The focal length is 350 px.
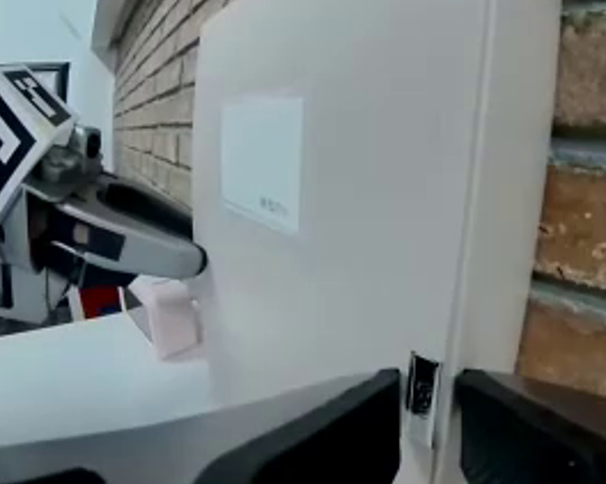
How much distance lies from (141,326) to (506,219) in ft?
1.443

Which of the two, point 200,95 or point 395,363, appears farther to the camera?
point 200,95

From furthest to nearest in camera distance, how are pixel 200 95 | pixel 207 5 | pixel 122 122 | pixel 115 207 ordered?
pixel 122 122, pixel 207 5, pixel 115 207, pixel 200 95

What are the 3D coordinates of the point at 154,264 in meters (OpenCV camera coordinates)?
(-0.102, 0.016, 0.250)

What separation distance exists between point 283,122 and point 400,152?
64 mm

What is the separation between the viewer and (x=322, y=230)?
0.453ft

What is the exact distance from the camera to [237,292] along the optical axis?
20.7cm

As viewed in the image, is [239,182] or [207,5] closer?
[239,182]

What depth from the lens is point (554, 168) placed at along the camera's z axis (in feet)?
0.357

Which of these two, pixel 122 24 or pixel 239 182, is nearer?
pixel 239 182

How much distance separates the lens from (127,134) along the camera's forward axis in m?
1.233

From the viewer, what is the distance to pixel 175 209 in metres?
0.308

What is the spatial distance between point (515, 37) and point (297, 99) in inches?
3.49

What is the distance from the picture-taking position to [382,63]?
0.349ft

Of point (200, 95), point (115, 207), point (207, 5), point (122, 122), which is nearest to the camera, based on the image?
point (200, 95)

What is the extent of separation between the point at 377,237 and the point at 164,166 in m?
0.662

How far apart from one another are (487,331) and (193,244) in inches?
8.05

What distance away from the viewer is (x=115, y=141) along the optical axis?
1686 mm

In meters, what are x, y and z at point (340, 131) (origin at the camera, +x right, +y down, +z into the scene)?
(0.012, -0.040, 0.124)

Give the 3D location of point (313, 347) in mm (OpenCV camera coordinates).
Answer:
(3, 46, 154)

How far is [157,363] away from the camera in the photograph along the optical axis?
0.399 metres

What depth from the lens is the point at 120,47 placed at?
162.0cm

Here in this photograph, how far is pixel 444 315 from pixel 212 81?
7.63 inches
